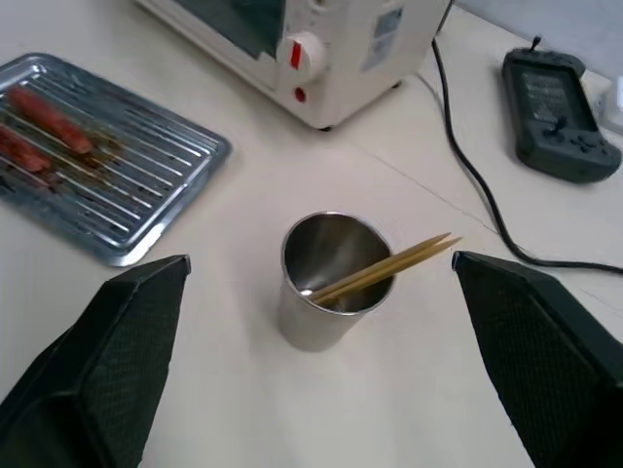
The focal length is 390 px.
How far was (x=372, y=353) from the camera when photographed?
0.274 m

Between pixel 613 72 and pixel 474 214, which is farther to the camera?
pixel 613 72

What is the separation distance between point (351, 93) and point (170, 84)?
0.207 metres

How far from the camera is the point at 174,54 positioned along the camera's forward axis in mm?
452

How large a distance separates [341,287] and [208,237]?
0.448 ft

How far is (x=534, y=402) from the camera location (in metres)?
0.069

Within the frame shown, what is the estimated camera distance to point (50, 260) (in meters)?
0.280

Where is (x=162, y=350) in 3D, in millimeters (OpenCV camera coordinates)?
(-31, 26, 83)

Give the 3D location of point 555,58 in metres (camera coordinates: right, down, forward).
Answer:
(0.327, -0.230, 0.496)

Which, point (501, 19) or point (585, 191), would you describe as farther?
point (501, 19)

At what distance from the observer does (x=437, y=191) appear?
0.384 meters

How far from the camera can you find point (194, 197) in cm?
31.3

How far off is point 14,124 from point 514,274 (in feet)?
1.359

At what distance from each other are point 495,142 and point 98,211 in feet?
1.373

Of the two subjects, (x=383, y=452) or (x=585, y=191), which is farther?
(x=585, y=191)

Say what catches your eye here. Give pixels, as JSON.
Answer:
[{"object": "cup", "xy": [327, 282]}]

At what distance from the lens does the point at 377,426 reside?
0.248 metres

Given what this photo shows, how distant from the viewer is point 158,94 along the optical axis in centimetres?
40.9
